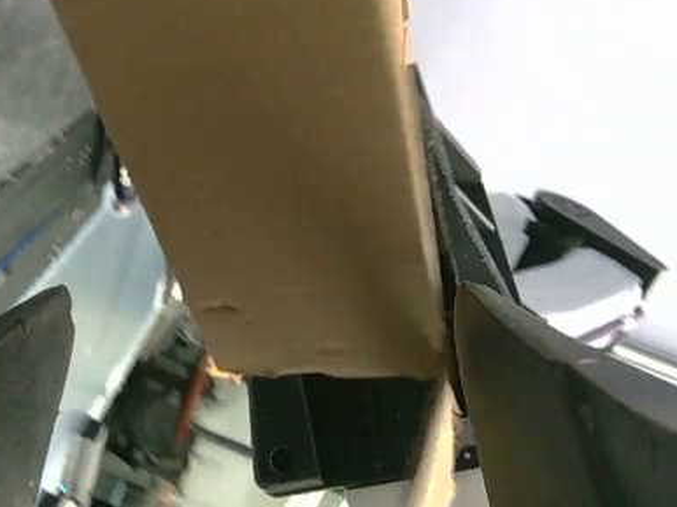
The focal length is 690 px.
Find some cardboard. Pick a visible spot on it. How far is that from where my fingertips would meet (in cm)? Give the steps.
Where the fingertips would meet: at (259, 290), depth: about 14.9 cm
Cardboard: at (234, 14), depth: about 10.4 cm
Ahead = object depth - fingertip depth = 10.4 - 14.9 = -4.5 cm
Right of the fingertips: about -0.3 cm
Down from the fingertips: about -4.7 cm
Total distance = sqrt(ahead^2 + right^2 + down^2) = sqrt((-4.5)^2 + (-0.3)^2 + (-4.7)^2) = 6.5 cm
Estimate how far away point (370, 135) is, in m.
0.113
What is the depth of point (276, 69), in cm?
10.8
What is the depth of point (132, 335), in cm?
97.6
